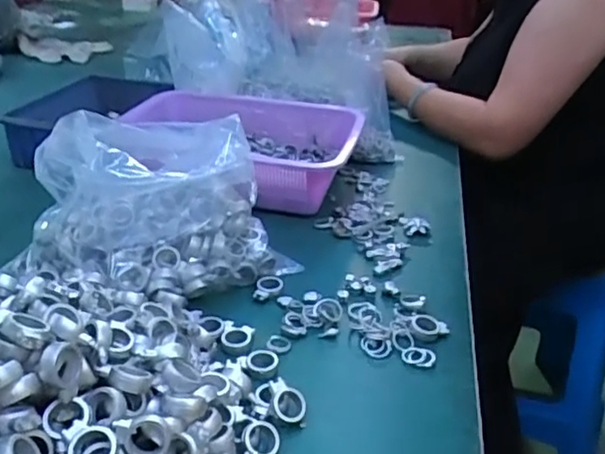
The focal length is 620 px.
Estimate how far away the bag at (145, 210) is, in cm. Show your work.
Edge pixels: (26, 266), (300, 266)
Real size ≈ 25.9 cm
Size in the image = 300 - 26 = 274 px
Depth = focal length · real size / size in the image = 620 · 25.9 / 274 = 58.6 cm
